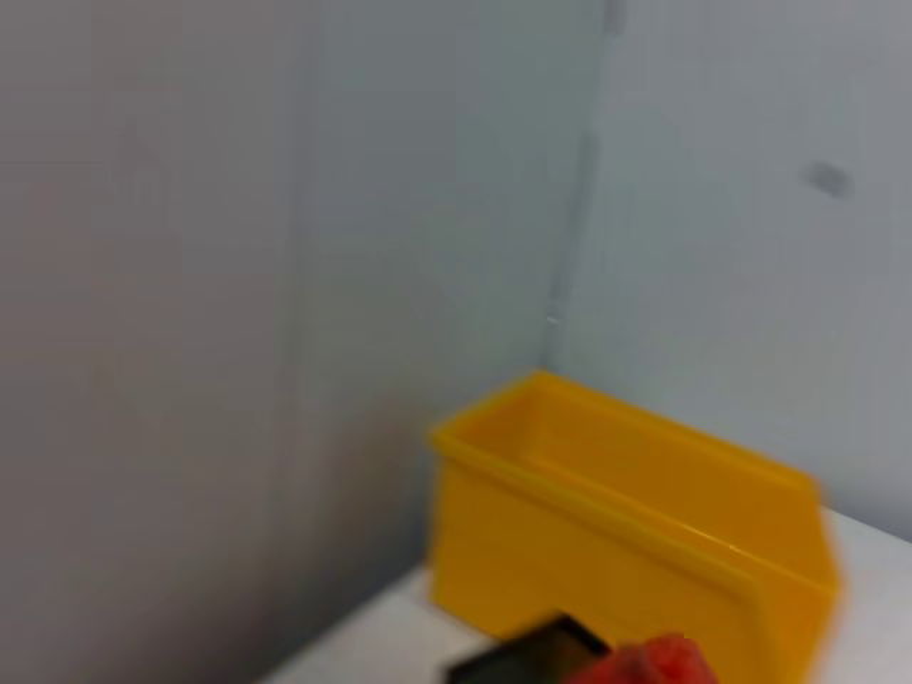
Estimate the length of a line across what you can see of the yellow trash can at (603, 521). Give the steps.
Real size ≈ 23.7 cm
Edges: (436, 488), (837, 569)
Apparent size = sqrt((837 - 436)^2 + (569 - 488)^2) = 409 px
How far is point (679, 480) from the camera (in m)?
0.539
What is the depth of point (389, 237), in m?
0.524
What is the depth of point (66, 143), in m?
0.319
